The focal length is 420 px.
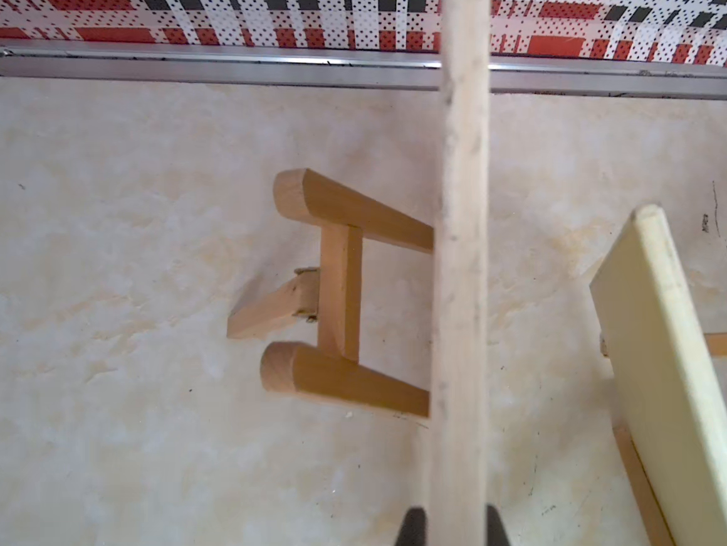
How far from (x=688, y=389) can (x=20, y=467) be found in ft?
1.62

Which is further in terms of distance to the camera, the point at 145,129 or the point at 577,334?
the point at 145,129

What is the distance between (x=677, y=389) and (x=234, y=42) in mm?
527

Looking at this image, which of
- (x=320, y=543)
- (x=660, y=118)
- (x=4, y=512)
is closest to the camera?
(x=320, y=543)

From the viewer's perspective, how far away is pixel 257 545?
1.245ft

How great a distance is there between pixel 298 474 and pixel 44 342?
9.64 inches

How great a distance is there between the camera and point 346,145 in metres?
0.46

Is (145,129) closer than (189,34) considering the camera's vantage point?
Yes

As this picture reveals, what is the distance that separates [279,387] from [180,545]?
29.9 centimetres

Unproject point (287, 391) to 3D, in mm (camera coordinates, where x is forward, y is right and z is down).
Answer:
(171, -27, 43)

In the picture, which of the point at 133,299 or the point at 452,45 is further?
the point at 133,299

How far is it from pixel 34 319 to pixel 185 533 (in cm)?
21.8

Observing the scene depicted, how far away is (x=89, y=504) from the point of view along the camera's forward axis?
15.66 inches

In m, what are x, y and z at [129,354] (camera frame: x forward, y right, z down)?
(0.420, -0.200, 0.069)

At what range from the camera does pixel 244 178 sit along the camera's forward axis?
0.45 metres

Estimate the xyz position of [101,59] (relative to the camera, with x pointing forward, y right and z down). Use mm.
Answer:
(502, -258, -201)

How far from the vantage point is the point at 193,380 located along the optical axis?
0.41m

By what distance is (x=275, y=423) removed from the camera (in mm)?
399

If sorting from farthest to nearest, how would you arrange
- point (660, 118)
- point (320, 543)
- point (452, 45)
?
point (660, 118) > point (320, 543) > point (452, 45)

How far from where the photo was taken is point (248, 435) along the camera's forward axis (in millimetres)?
398

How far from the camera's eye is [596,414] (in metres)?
0.39

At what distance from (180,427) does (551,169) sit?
434mm

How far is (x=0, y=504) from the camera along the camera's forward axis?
40.4 centimetres
